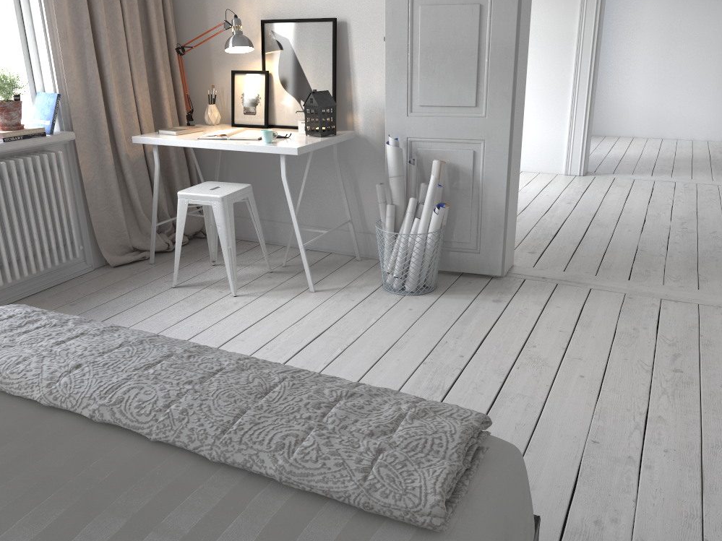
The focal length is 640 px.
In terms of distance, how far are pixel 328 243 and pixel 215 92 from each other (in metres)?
1.21

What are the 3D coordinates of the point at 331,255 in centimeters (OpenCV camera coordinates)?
(-19, -10, 403)

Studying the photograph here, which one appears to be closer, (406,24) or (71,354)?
(71,354)

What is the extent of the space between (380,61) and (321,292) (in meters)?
1.32

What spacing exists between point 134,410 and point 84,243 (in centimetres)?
279

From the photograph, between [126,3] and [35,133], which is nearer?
[35,133]

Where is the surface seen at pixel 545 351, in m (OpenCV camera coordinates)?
(0.80, 0.35, 2.77)

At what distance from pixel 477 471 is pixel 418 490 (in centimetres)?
19

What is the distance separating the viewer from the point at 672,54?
26.0 ft

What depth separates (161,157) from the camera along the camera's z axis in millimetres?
4090

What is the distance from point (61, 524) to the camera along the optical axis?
1037 millimetres

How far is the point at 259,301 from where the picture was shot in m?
3.33

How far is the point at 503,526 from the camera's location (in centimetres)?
109

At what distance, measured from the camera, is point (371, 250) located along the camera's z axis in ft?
13.0

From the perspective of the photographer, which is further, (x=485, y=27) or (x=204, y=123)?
(x=204, y=123)

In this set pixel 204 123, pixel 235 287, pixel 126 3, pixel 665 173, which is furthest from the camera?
pixel 665 173

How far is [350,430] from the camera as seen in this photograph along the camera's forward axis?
3.92ft

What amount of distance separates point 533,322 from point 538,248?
1.17 m

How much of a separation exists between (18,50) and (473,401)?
293 centimetres

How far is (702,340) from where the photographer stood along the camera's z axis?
112 inches

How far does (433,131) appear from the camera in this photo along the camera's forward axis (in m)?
3.41

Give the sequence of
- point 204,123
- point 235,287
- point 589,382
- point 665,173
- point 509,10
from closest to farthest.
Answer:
point 589,382 < point 509,10 < point 235,287 < point 204,123 < point 665,173

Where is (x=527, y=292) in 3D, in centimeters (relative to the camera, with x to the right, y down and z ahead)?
(88, 12, 339)
